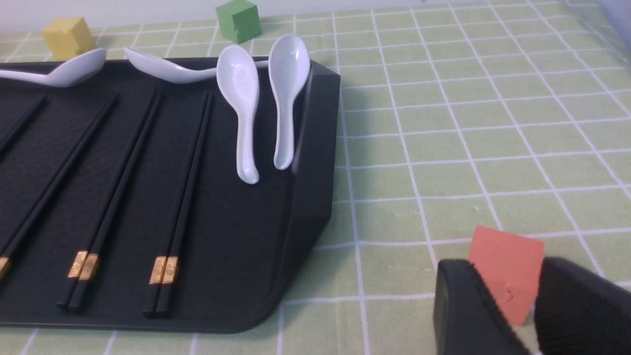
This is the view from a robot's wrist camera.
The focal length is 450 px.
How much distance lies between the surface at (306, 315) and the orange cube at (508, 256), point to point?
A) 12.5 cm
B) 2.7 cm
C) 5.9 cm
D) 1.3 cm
A)
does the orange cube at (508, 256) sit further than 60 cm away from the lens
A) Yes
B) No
B)
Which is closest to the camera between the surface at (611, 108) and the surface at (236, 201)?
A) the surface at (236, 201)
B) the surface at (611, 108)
A)
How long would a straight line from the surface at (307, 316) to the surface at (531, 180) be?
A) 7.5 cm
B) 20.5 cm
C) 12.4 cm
B)
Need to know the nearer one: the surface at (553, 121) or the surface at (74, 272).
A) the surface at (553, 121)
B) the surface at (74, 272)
B)
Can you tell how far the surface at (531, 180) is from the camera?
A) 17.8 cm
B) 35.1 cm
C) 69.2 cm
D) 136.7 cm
B)
